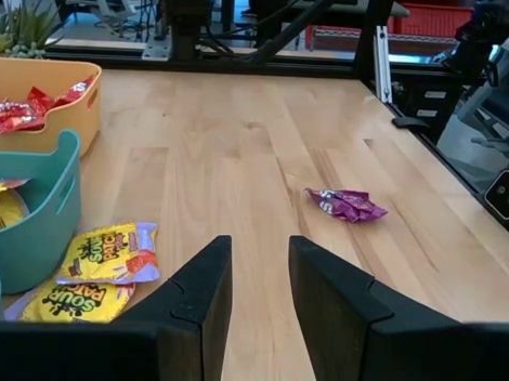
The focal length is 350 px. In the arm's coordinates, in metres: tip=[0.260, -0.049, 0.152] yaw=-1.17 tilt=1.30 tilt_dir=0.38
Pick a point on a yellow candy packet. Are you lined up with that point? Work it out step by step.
Yellow candy packet: pixel (60, 303)
Spot straight below the gripper: below the image
Offset right in the image ~ -0.128 m
Offset up in the image ~ 0.080 m
Image right, in the arm's axes = (cos(yaw), sin(yaw)) = (cos(-1.17), sin(-1.17)) = (0.390, -0.921)
Image up, in the arm's axes = (-sin(yaw), cos(yaw)) = (0.921, 0.390)
Move = offset right * image right + offset up * image up = -0.128 * (0.390, -0.921) + 0.080 * (0.921, 0.390) = (0.024, 0.149) m
Target = tip + move = (0.260, -0.049) + (0.024, 0.149) = (0.284, 0.100) m
Length of the move = sqrt(0.024**2 + 0.149**2) = 0.151 m
Lined up (within 0.02 m)? 0.151 >= 0.02, so no
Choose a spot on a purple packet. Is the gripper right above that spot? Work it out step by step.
Purple packet: pixel (348, 206)
Spot straight below the gripper: below the image
Offset right in the image ~ 0.119 m
Offset up in the image ~ 0.215 m
Image right, in the arm's axes = (cos(yaw), sin(yaw)) = (cos(-1.17), sin(-1.17)) = (0.390, -0.921)
Image up, in the arm's axes = (-sin(yaw), cos(yaw)) = (0.921, 0.390)
Move = offset right * image right + offset up * image up = 0.119 * (0.390, -0.921) + 0.215 * (0.921, 0.390) = (0.244, -0.026) m
Target = tip + move = (0.260, -0.049) + (0.244, -0.026) = (0.504, -0.075) m
Length of the move = sqrt(0.244**2 + (-0.026)**2) = 0.245 m
Lined up (within 0.02 m)? 0.245 >= 0.02, so no
